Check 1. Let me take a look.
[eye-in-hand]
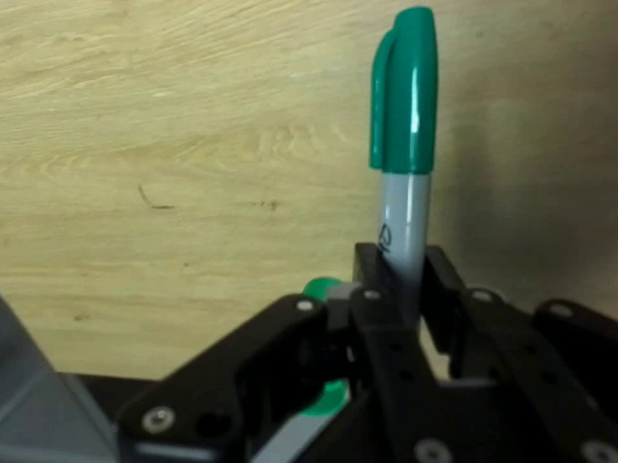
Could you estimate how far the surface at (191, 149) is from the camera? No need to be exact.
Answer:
413 millimeters
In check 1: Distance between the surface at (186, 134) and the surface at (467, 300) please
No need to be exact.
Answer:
331 millimeters
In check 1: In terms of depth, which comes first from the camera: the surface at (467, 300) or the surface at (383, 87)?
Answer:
the surface at (467, 300)
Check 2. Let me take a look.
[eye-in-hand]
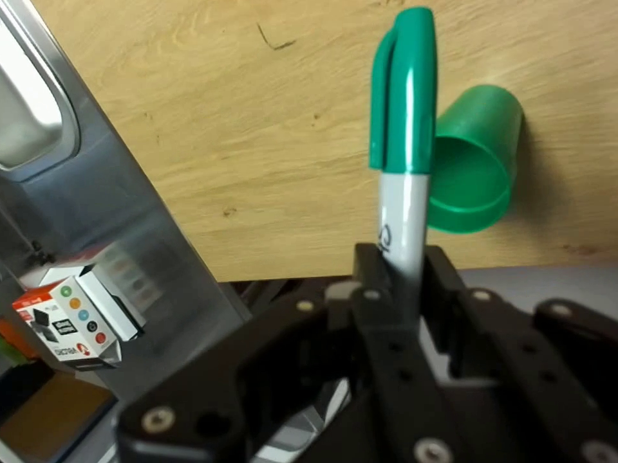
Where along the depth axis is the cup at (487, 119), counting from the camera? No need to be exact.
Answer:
309 millimeters
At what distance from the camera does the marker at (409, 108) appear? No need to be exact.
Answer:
142 millimeters
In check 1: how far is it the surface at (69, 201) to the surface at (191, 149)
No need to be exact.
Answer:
171 millimeters
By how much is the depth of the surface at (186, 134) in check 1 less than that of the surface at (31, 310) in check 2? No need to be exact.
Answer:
562 millimeters
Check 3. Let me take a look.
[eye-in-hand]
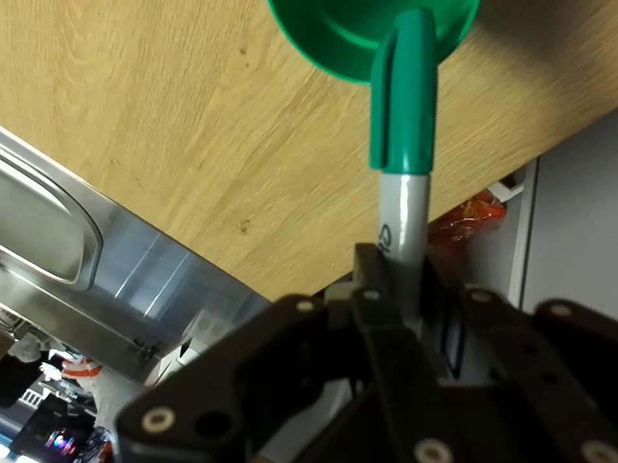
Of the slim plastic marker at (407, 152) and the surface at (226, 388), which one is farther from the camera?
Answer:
the slim plastic marker at (407, 152)
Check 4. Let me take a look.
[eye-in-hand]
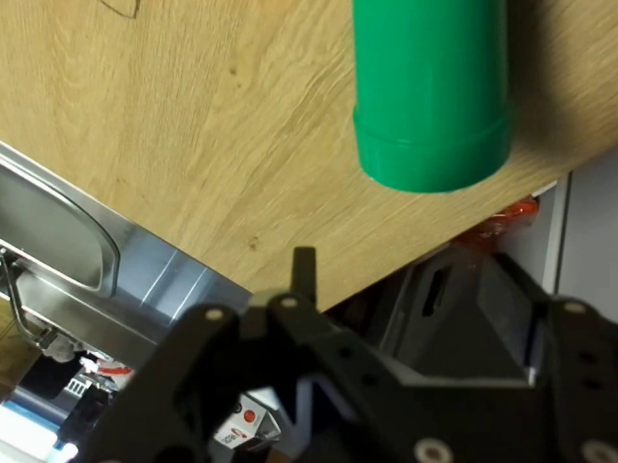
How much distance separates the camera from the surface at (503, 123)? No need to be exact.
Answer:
210 millimeters
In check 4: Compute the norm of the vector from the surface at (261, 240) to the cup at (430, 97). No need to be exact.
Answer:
311 millimeters
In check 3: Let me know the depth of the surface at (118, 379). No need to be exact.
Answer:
1456 millimeters
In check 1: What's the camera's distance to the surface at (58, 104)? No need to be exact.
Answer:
426 millimeters
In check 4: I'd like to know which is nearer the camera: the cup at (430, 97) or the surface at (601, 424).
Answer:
the surface at (601, 424)
